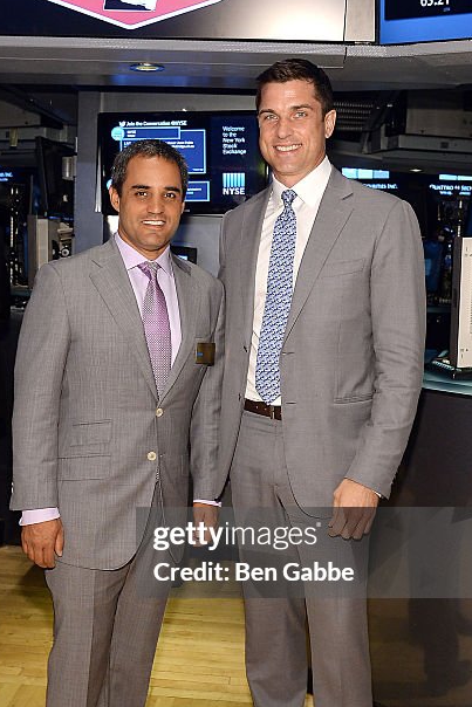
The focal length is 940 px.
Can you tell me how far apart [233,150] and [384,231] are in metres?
2.22

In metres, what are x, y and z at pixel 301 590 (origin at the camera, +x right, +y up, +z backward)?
(0.16, -0.59, -2.33)

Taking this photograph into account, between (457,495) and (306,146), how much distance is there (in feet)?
3.73

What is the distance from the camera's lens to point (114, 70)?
3536 millimetres

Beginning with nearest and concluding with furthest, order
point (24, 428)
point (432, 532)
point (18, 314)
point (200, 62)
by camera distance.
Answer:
point (24, 428)
point (432, 532)
point (200, 62)
point (18, 314)

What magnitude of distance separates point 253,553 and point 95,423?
20.0 inches

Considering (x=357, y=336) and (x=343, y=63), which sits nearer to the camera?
(x=357, y=336)

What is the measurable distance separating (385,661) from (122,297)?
5.00 ft

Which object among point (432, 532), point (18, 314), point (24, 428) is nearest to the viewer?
point (24, 428)

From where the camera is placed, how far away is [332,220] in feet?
7.07

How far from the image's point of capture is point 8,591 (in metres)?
3.96

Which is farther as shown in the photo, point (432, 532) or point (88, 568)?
point (432, 532)

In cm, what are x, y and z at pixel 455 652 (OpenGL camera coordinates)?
(63, -86, -272)

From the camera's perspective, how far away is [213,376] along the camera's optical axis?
7.75 ft

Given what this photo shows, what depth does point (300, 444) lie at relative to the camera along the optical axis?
2.15 metres

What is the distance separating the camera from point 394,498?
2.85 m

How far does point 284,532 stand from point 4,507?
269 cm

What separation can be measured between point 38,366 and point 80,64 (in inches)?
67.2

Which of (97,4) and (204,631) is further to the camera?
(204,631)

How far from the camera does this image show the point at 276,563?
2.31 metres

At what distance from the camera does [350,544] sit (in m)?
2.21

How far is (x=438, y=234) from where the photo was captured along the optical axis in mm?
6758

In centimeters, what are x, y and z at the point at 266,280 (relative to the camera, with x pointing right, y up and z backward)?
(7, 18, -227)
